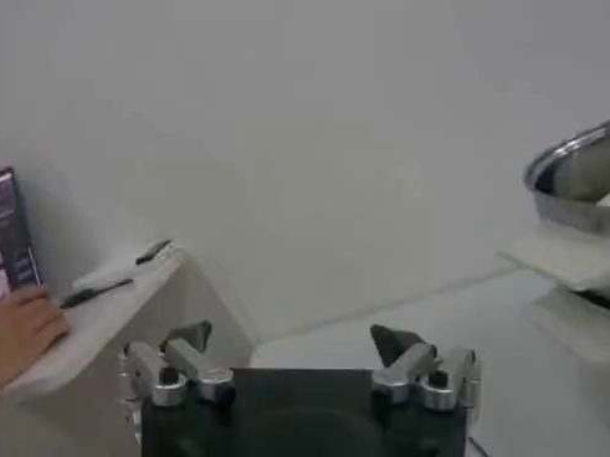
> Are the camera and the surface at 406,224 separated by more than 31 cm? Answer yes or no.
yes
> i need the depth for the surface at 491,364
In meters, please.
0.489 m
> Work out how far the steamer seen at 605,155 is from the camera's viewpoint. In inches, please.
16.1 in
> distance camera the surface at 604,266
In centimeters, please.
24.4 cm
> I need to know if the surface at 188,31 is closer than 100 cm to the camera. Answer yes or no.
yes
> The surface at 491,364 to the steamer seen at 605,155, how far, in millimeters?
249 mm
